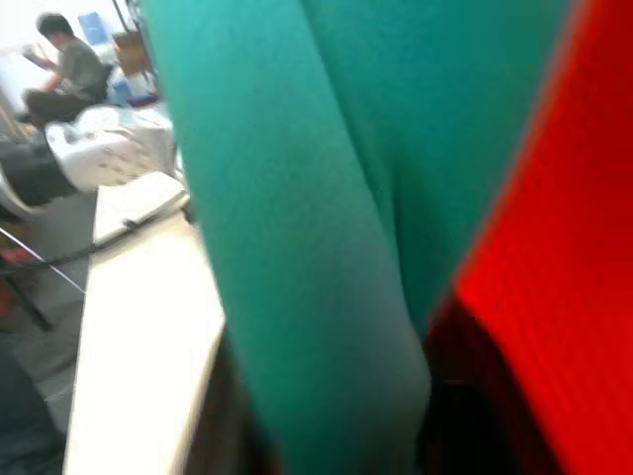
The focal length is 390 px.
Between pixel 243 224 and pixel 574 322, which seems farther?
pixel 574 322

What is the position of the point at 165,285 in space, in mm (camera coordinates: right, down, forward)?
(-125, 41, 334)

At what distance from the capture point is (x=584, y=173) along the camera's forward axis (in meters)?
0.083

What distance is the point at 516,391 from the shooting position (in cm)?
5.8

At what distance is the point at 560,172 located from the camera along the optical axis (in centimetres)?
8.6

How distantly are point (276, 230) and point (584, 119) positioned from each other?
2.71 inches

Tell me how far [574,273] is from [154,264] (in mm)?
337

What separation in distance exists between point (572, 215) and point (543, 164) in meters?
0.013

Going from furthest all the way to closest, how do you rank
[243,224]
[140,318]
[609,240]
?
[140,318]
[609,240]
[243,224]

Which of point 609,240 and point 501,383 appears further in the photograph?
point 609,240

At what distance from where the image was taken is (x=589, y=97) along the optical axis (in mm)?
73

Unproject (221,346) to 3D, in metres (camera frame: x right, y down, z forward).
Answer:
(-0.015, 0.018, 0.064)

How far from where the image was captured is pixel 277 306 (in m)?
0.055

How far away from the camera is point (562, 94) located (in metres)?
0.073

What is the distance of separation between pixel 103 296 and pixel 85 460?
0.152 meters

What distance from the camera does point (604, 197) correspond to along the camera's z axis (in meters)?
0.083

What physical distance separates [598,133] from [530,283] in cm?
3.6

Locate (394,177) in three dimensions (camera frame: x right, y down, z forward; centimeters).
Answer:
(1.3, -0.9, 6.0)

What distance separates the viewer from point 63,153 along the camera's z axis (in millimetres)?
338

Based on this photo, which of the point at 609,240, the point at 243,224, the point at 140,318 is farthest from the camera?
the point at 140,318

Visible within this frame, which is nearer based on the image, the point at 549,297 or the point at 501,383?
the point at 501,383

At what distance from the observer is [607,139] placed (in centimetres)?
7.8
